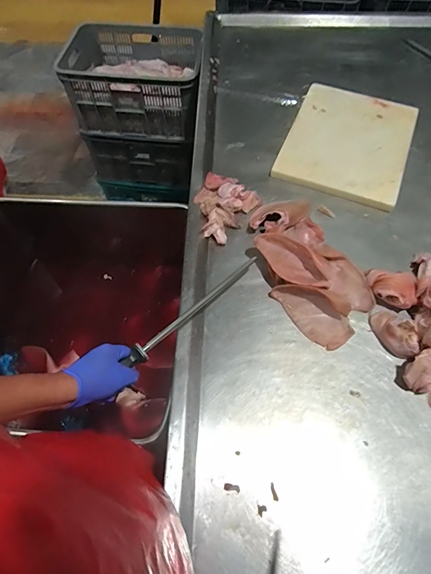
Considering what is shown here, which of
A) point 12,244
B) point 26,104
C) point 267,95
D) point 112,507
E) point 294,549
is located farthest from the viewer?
point 26,104

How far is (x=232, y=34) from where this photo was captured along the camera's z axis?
1149mm

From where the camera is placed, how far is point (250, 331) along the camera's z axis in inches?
28.49

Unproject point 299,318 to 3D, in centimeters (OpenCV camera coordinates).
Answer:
(17.0, 6.4, 73.0)

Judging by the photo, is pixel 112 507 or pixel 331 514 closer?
pixel 112 507

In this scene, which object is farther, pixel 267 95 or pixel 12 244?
pixel 12 244

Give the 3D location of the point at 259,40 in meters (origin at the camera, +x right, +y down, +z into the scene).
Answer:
(0.138, -0.785, 1.151)

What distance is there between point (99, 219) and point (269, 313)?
0.910 meters

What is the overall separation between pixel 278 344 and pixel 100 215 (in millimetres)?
959

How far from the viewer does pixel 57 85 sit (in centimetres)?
230.3

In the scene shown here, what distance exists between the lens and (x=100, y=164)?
63.68 inches

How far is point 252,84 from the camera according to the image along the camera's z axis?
3.530 ft

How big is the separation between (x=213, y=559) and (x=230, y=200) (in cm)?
68.0

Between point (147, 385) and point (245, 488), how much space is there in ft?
1.886

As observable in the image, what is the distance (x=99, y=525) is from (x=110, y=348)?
336 millimetres

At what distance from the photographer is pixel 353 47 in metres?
1.122

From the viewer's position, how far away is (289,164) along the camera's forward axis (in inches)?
34.93

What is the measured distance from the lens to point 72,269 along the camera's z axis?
1413 mm

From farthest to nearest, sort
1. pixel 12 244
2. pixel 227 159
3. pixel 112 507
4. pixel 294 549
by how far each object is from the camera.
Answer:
pixel 12 244 > pixel 227 159 > pixel 294 549 > pixel 112 507

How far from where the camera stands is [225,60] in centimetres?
109.1

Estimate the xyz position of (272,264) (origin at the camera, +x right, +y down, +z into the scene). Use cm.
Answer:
(11.6, -4.6, 74.4)

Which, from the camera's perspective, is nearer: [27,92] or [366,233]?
[366,233]

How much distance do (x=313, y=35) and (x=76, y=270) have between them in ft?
3.823
